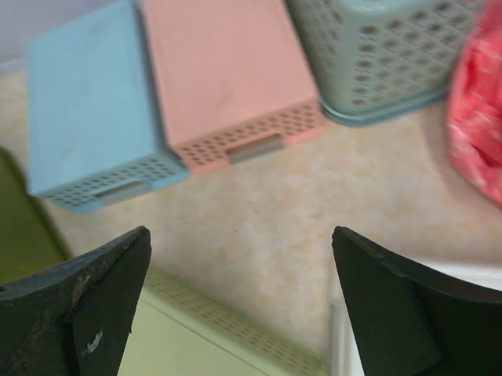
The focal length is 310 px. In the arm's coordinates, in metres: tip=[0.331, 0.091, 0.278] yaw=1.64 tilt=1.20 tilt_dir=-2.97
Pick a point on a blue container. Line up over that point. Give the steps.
Blue container: pixel (98, 152)
Spot straight below the gripper: (295, 268)
Error right in the picture ≈ -0.240 m
Error up in the picture ≈ 0.144 m
Picture right, in the arm's axes = (cos(yaw), sin(yaw)) = (cos(1.64), sin(1.64)) = (-0.069, 0.998)
Picture up, in the arm's axes = (-sin(yaw), cos(yaw)) = (-0.998, -0.069)
Move = error right · picture right + error up · picture up = -0.240 · (-0.069, 0.998) + 0.144 · (-0.998, -0.069) = (-0.127, -0.249) m
New position = tip + move = (0.331, 0.091) + (-0.127, -0.249) = (0.204, -0.158) m
Length of the move = √((-0.127)² + (-0.249)²) = 0.280 m
Lined up to begin with (within 0.02 m)? 0.280 ≥ 0.02, so no
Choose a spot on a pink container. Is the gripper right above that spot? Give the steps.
Pink container: pixel (236, 86)
Spot straight below the gripper: (295, 268)
Error right in the picture ≈ -0.053 m
Error up in the picture ≈ 0.212 m
Picture right, in the arm's axes = (cos(yaw), sin(yaw)) = (cos(1.64), sin(1.64)) = (-0.069, 0.998)
Picture up, in the arm's axes = (-sin(yaw), cos(yaw)) = (-0.998, -0.069)
Move = error right · picture right + error up · picture up = -0.053 · (-0.069, 0.998) + 0.212 · (-0.998, -0.069) = (-0.208, -0.068) m
New position = tip + move = (0.331, 0.091) + (-0.208, -0.068) = (0.123, 0.023) m
Length of the move = √((-0.208)² + (-0.068)²) = 0.219 m
Lined up (within 0.02 m)? 0.219 ≥ 0.02, so no
